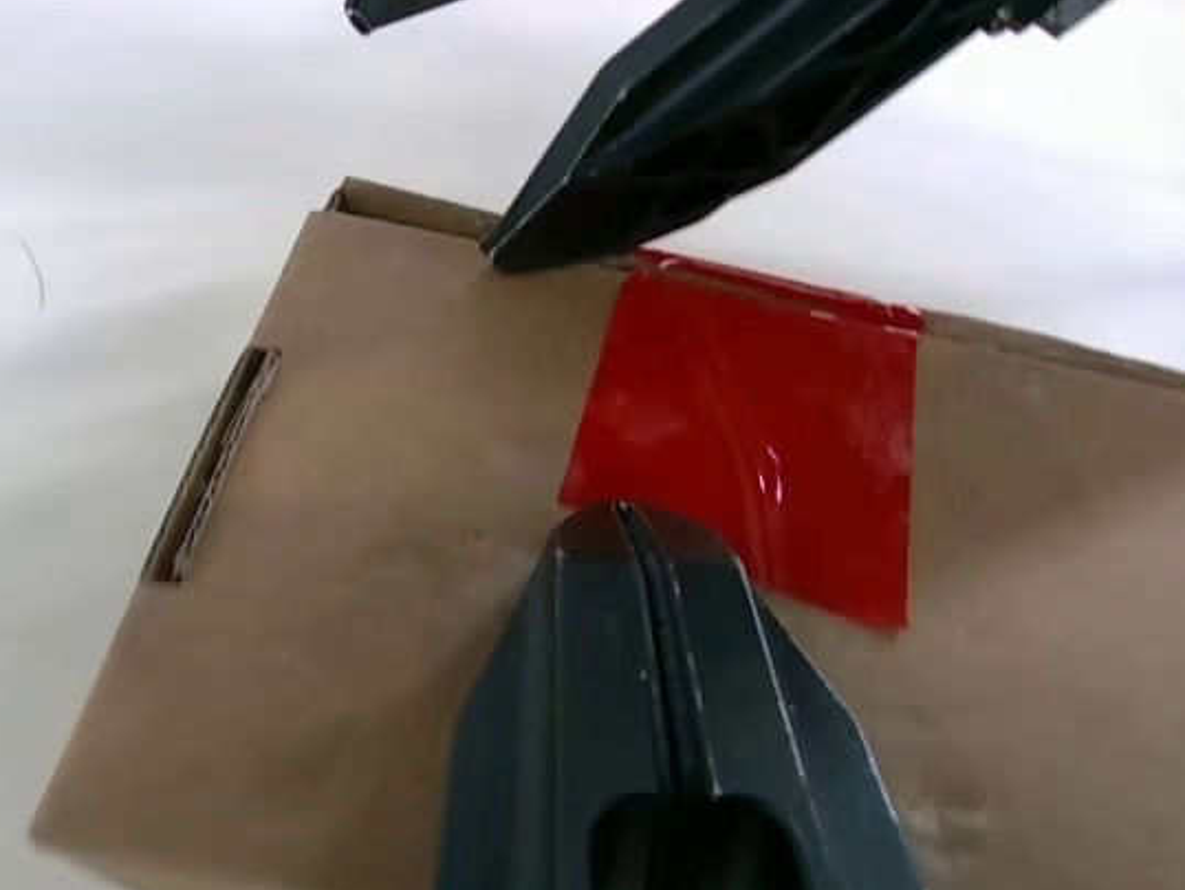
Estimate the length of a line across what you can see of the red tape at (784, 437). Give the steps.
Real size ≈ 4.2 cm
Edge pixels: (591, 384), (910, 473)
Apparent size = √((910 − 591)² + (473 − 384)²) = 331 px
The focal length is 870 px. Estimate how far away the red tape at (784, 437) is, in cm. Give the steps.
Depth = focal length × real size / apparent size = 870 × 4.2 / 331 = 11.0 cm
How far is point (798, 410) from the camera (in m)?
0.113
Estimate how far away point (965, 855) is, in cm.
8.7
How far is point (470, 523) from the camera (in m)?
0.100
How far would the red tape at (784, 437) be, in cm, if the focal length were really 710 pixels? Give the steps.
Depth = focal length × real size / apparent size = 710 × 4.2 / 331 = 9.0 cm
